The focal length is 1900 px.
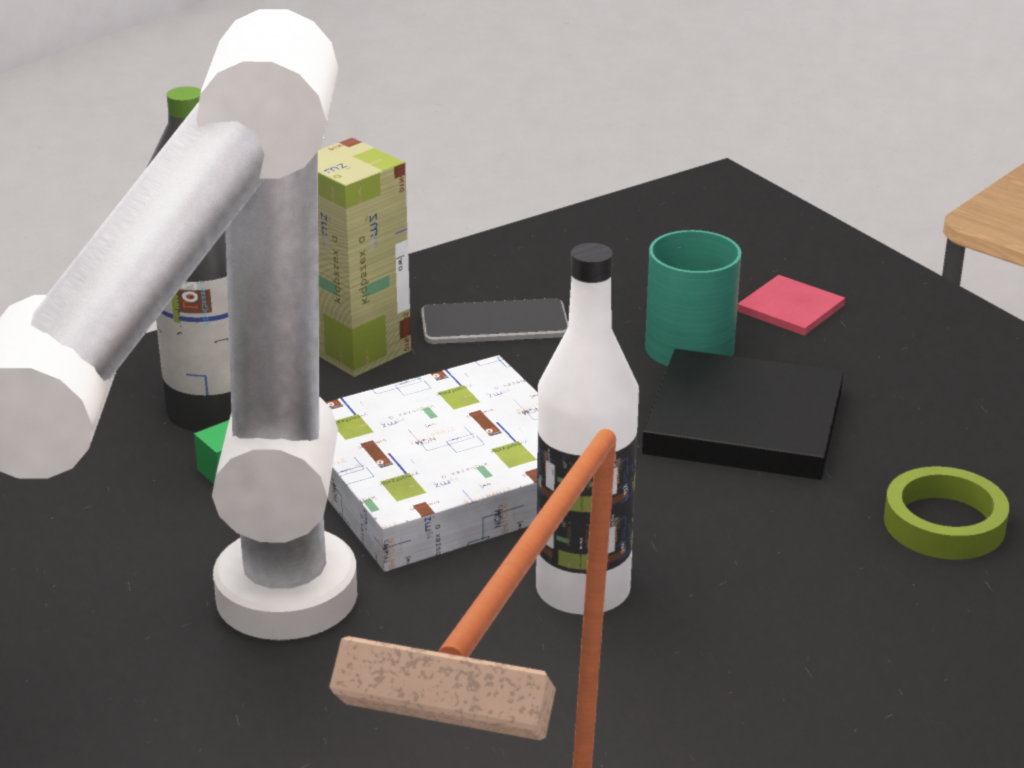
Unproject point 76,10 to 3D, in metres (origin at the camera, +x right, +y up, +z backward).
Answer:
(-1.039, 0.891, -4.537)

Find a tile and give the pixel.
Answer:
[791, 304]

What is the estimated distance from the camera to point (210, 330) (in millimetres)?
1666

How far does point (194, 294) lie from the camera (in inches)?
64.79

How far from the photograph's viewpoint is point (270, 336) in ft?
4.429

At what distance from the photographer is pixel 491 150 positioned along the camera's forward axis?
160.09 inches

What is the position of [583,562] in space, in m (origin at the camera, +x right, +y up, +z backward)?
(0.055, -0.138, -1.471)

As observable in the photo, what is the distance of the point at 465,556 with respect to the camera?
1562mm

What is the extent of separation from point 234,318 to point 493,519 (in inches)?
12.80

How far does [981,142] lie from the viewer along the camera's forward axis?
4.104 metres

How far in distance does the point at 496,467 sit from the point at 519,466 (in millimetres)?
19

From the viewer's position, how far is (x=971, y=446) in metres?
1.703

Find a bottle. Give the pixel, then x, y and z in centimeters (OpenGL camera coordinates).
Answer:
(568, 423), at (4.2, -2.9, -140.8)

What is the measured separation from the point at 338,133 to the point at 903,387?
99.50 inches

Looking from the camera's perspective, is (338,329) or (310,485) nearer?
(310,485)

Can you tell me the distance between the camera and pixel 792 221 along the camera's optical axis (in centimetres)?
208.4

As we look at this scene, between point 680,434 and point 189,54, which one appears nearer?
point 680,434

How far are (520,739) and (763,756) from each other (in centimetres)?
17.5

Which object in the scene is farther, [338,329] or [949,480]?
[338,329]
